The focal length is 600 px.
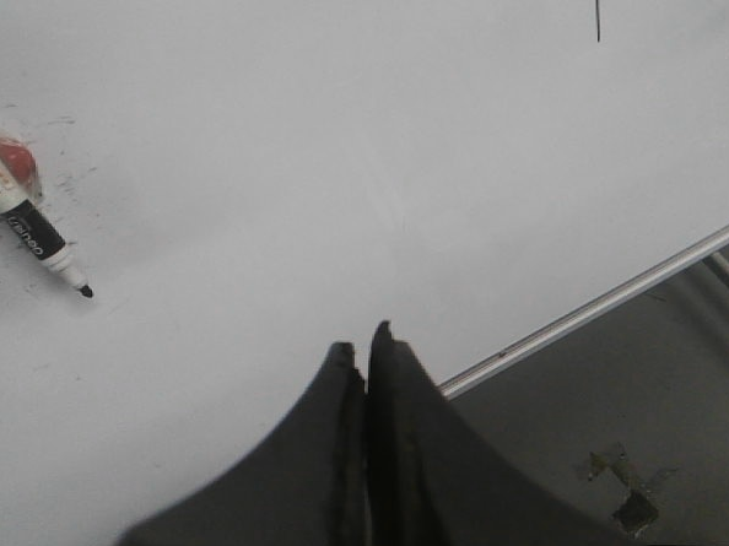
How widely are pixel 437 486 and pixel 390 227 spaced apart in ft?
1.03

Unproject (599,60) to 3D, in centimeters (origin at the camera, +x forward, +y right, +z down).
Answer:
(38.4, 15.2, -13.7)

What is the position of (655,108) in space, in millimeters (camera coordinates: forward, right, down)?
(416, 203, -115)

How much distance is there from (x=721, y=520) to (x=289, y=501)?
1.22 m

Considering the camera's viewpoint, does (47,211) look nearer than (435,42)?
Yes

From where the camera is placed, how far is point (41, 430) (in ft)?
1.15

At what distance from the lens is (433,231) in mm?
394

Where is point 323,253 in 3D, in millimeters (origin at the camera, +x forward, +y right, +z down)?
(371, -25, -12)

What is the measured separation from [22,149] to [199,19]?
0.10m

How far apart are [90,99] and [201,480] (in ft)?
0.83

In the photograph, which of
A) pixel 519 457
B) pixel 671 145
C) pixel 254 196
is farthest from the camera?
pixel 519 457

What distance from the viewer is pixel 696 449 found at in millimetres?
1105

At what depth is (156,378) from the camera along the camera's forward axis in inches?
14.32

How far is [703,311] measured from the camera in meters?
1.23

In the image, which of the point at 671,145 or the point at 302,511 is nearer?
the point at 302,511

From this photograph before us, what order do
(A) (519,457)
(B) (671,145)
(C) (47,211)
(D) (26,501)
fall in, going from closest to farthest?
1. (C) (47,211)
2. (D) (26,501)
3. (B) (671,145)
4. (A) (519,457)

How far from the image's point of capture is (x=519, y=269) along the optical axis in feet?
1.42

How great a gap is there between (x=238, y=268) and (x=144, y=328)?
62mm

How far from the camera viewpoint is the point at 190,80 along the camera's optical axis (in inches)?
11.92

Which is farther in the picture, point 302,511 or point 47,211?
point 47,211

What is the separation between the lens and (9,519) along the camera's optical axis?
1.195 ft

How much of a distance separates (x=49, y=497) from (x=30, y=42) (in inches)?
10.18

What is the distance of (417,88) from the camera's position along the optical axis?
349mm
